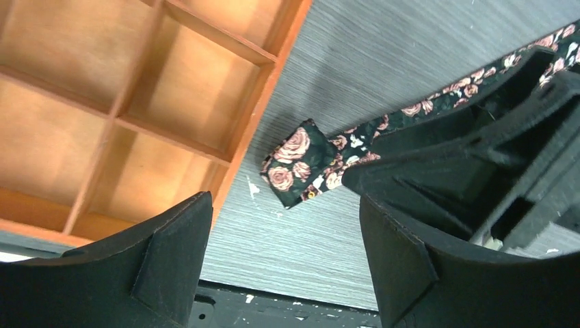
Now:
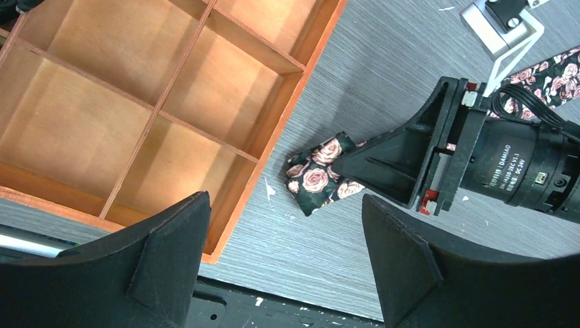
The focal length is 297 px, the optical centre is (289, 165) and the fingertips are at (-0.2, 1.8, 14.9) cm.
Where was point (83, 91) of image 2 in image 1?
[40, 99]
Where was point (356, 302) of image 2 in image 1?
[352, 294]
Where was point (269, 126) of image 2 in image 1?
[244, 121]
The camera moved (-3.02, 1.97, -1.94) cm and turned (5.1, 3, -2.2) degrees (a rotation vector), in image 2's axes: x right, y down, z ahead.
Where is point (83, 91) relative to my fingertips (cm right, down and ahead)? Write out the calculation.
Match in image 1: (40, 99)
Lens distortion: small
Without the rotation = (40, 99) rotated by (-5.1, -3, 2.2) degrees = (19, 114)
Parallax in x = 19 - 83 = -64 px
Pixels from centre = 19 - 289 = -270 px
Depth = (focal length * move right - pixels from centre * move ahead) / parallax = (297 * (-3.02) - (-270) * (-1.94)) / (-64) = (-896.94 - 523.8) / (-64) = -1420.74 / (-64) = 22.2 cm
Right of the camera ~ -15.6 cm
Down from the camera ~ -5.7 cm
Offset = (right, down, depth) - fingertips = (-15.6, -5.7, 22.2) - (-0.2, 1.8, 14.9) = (-15.4, -7.5, 7.3) cm
Between the fingers? no
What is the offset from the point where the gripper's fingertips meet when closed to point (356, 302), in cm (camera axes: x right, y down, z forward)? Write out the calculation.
Match in image 1: (352, 294)
Lens distortion: small
Without the rotation = (352, 294) rotated by (-5.1, -3, 2.2) degrees = (333, 328)
Parallax in y = 328 - 302 = 26 px
Pixels from centre = 328 - 165 = 163 px
Depth = (focal length * move down - pixels from centre * move ahead) / parallax = (297 * 1.97 - 163 * (-1.94)) / 26 = (585.09 - (-316.22)) / 26 = 901.31 / 26 = 34.7 cm
Right of the camera = (x - centre x) * depth / focal length = (356 - 289) * 34.7 / 297 = 7.8 cm
Down from the camera = (y - centre y) * depth / focal length = (302 - 165) * 34.7 / 297 = 16.0 cm
Offset = (right, down, depth) - fingertips = (7.8, 16.0, 34.7) - (-0.2, 1.8, 14.9) = (8.0, 14.2, 19.8) cm
Between the fingers? no
